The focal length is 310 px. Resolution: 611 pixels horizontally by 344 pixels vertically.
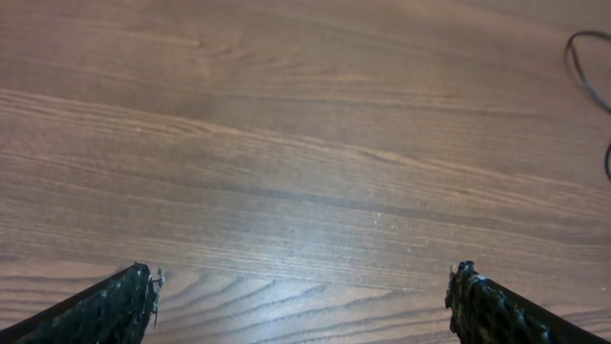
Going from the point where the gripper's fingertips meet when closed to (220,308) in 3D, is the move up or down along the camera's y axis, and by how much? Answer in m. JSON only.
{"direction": "down", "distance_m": 0.084}

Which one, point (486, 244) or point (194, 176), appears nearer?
point (194, 176)

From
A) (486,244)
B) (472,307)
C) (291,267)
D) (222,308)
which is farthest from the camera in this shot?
(486,244)

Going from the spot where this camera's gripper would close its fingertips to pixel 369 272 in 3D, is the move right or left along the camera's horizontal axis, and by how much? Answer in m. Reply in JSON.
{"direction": "right", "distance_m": 0.064}

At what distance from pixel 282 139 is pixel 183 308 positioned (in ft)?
0.643

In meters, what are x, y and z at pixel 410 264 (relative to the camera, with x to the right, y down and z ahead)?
(0.108, 0.096, 0.325)

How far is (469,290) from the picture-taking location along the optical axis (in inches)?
3.49

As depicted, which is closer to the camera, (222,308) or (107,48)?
(222,308)

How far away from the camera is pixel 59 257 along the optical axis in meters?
0.257

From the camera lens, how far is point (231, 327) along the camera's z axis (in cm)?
26.3

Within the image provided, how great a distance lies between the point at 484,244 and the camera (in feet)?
1.170

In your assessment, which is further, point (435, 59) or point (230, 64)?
point (435, 59)

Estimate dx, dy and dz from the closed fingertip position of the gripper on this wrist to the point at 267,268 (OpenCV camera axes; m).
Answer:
(-0.036, 0.056, 0.196)

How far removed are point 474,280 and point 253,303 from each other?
8.98 inches

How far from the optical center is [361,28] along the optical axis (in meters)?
0.482

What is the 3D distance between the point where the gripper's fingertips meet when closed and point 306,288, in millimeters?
210

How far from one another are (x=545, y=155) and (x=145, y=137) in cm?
53.0

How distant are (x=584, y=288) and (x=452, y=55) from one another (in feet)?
1.200

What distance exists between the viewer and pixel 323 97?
15.76 inches

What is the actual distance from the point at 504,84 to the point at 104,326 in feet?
1.941

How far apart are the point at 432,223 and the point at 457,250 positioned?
0.040m

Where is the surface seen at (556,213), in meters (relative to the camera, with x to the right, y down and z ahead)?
(0.326, 0.053, 0.401)

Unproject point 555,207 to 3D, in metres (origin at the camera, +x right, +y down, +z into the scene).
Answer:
(0.328, 0.046, 0.405)

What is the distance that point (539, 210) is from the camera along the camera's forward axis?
39.7 centimetres

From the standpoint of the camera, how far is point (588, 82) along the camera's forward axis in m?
0.558

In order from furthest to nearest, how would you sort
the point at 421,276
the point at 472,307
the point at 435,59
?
the point at 435,59 > the point at 421,276 > the point at 472,307

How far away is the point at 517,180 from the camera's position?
16.25 inches
